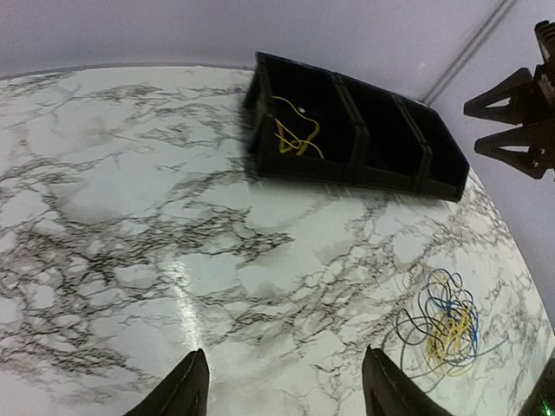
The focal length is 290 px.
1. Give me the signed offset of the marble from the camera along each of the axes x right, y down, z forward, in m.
[-0.124, 0.034, 0.248]
